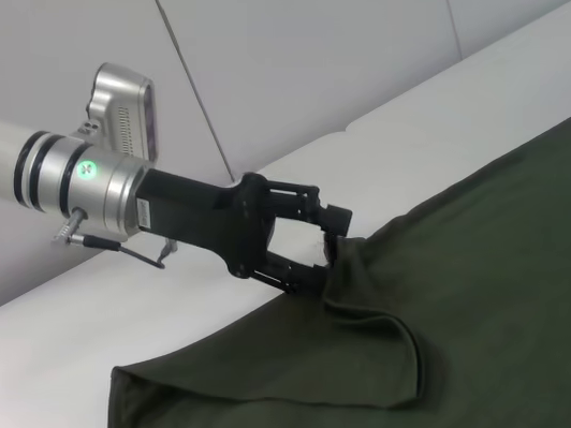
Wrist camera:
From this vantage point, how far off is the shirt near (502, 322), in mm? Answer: 403
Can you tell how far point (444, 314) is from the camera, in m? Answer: 0.428
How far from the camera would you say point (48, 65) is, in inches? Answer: 28.6
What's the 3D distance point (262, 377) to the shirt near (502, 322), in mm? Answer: 158
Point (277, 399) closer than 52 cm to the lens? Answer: yep
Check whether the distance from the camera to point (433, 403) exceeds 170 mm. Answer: yep
